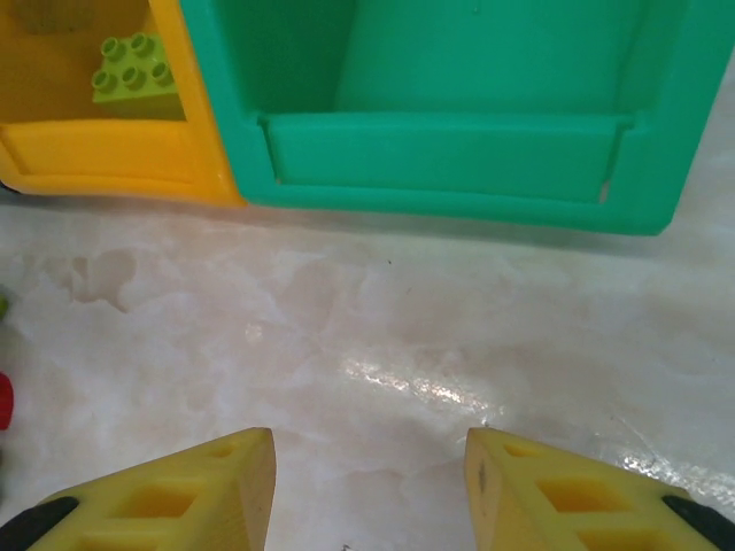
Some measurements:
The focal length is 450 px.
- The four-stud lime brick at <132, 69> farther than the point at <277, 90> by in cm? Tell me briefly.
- Just about 5.1 cm.
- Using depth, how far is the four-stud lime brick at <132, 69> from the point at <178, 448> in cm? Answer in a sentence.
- It comes to 15.8 cm.
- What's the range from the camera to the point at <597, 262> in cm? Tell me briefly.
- About 13.6 cm from the camera.
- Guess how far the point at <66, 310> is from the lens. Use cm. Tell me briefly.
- Estimated at 20.6 cm.
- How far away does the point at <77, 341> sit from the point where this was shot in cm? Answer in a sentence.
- It's about 19.9 cm away.
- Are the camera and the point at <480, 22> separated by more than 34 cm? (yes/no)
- no
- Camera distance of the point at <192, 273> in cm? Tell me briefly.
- Somewhere near 18.6 cm.
